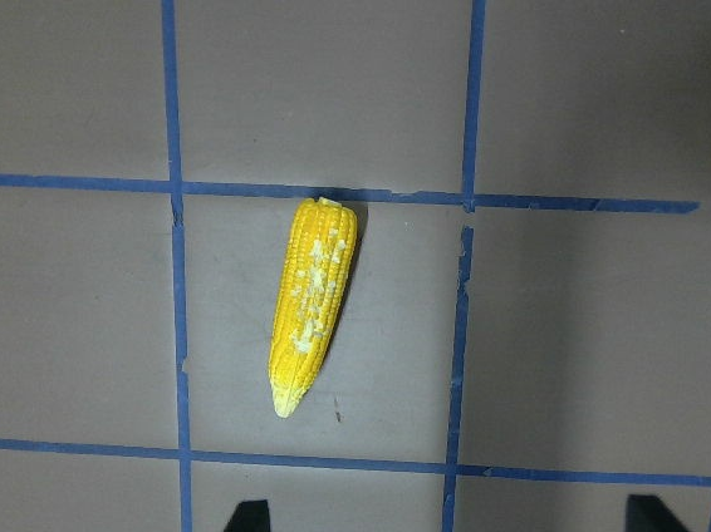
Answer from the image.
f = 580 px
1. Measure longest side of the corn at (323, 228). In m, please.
Roughly 0.183 m at its longest.
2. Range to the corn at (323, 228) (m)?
I'd estimate 0.438 m.
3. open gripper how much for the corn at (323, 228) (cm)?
About 4.7 cm across.
